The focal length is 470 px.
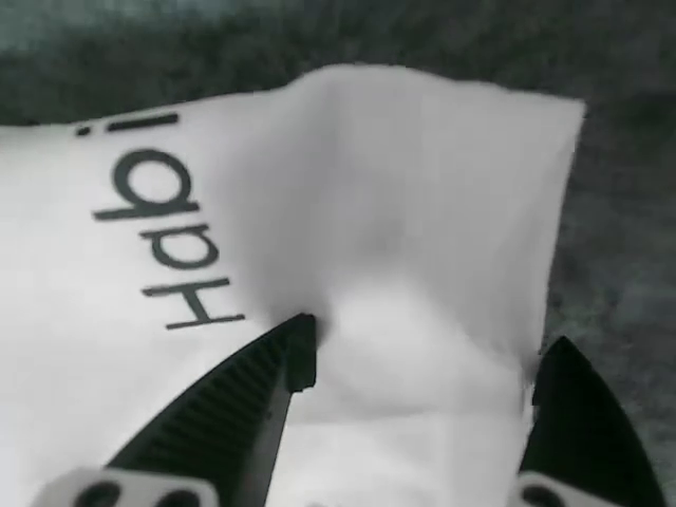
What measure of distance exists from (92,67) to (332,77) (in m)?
0.048

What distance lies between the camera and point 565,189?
4.31 inches

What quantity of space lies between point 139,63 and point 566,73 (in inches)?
3.35

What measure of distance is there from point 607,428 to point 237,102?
9.6cm

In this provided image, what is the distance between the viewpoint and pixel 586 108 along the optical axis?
100 mm

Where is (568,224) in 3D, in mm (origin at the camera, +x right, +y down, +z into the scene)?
(53, -7, 115)

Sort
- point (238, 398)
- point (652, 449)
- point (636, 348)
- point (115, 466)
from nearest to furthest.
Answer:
point (115, 466)
point (238, 398)
point (636, 348)
point (652, 449)

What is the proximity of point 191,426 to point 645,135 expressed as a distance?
0.110 meters

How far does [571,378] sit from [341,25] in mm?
88

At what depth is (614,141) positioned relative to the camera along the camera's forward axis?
4.07 inches

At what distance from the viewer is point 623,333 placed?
0.134m

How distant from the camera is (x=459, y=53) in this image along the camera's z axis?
0.094 meters

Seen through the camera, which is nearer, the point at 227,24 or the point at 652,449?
the point at 227,24

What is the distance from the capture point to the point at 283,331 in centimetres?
12.1

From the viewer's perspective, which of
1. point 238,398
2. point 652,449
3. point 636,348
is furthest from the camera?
point 652,449

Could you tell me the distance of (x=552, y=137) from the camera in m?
0.103

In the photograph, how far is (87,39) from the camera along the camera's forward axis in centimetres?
9.2

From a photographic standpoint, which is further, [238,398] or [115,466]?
[238,398]

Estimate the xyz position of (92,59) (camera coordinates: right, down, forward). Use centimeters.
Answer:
(-5.0, -3.8, 9.4)

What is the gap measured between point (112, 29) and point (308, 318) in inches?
3.02

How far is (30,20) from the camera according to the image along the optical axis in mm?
90

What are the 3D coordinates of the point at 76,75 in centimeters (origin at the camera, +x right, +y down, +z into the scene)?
(-5.5, -3.6, 9.6)

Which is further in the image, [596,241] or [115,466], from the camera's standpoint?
[596,241]
